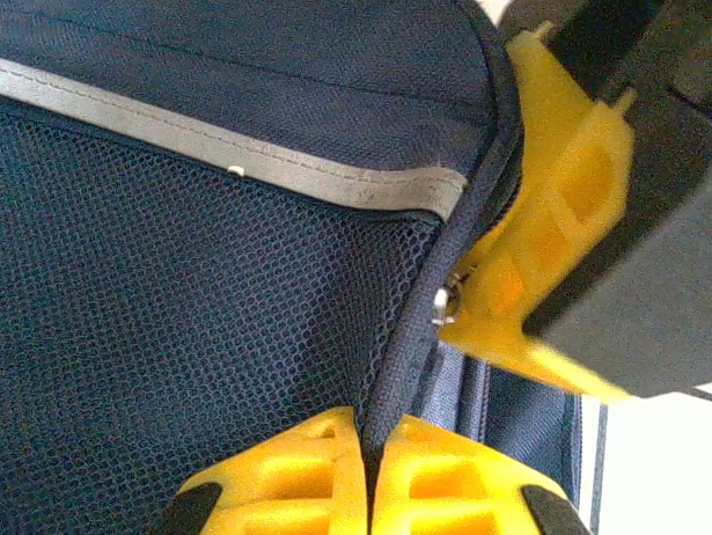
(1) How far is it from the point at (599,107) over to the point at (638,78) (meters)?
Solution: 0.007 meters
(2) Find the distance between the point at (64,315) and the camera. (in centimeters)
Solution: 11.2 centimeters
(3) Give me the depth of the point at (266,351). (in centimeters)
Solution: 9.9 centimeters
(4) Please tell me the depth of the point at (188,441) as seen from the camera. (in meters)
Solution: 0.097 meters
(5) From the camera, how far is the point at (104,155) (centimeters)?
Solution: 11.8 centimeters
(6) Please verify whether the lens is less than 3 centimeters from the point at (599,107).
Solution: nope
